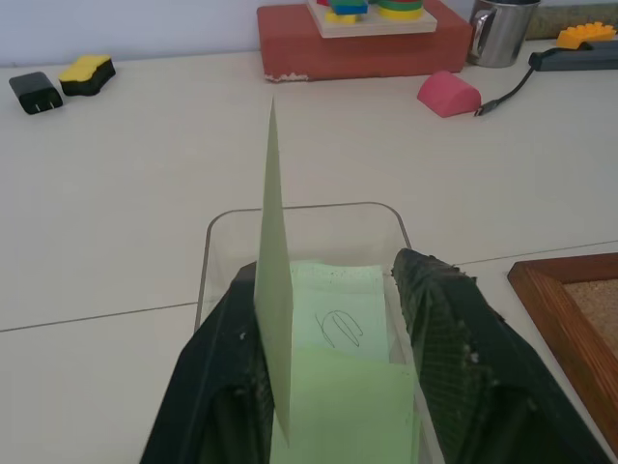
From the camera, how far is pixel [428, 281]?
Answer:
7.9 centimetres
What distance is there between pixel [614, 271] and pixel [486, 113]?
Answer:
25.7 centimetres
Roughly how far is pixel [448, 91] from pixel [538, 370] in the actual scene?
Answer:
42.5 centimetres
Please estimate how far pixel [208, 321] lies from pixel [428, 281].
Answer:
4.5 centimetres
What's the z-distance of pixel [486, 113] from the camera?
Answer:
44.4 centimetres
